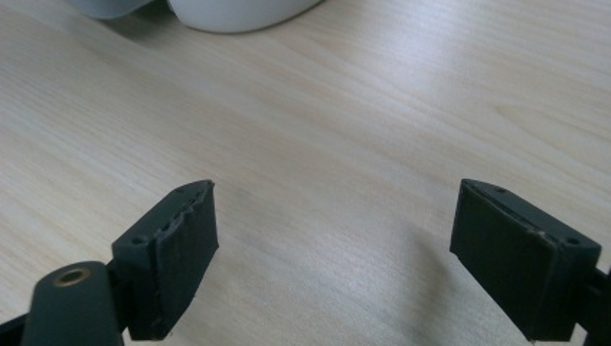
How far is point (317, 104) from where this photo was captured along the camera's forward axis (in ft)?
0.488

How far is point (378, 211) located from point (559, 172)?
0.269 ft

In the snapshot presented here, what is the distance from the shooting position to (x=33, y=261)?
11.2 cm

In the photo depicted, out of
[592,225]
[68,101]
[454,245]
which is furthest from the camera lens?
[68,101]

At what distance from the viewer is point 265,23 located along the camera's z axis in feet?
0.555

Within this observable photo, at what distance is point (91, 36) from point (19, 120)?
5.9cm

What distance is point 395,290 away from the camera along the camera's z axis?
0.359 ft

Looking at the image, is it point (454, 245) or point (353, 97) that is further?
point (353, 97)

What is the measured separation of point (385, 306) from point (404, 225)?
0.031 m

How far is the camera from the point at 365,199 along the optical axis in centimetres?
12.6

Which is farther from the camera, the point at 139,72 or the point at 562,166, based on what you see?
the point at 139,72

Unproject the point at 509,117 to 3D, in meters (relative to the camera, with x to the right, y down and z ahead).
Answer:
(0.096, -0.026, 0.147)

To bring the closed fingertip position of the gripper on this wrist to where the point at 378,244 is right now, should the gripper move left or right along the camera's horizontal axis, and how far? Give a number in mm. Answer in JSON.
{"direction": "right", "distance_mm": 19}

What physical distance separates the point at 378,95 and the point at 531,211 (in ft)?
0.310

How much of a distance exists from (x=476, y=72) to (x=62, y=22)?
0.227m

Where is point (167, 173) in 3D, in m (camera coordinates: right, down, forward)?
(-0.057, 0.000, 0.130)

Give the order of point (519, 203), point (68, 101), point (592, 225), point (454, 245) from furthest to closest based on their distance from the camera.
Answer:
point (68, 101) > point (592, 225) > point (454, 245) > point (519, 203)

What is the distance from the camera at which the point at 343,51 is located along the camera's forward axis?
166mm

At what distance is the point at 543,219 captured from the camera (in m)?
0.068

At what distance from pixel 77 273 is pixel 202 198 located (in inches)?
1.20

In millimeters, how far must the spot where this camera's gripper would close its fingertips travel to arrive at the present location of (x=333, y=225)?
16

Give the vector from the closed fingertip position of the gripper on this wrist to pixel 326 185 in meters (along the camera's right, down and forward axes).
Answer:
(0.000, -0.001, 0.016)

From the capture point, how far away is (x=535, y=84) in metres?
0.157

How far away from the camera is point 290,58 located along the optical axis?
0.535ft

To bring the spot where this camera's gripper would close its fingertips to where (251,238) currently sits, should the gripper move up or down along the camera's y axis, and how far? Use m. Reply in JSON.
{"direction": "down", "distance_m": 0.018}

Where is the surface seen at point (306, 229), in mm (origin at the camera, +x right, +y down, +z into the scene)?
(0, 22, 119)
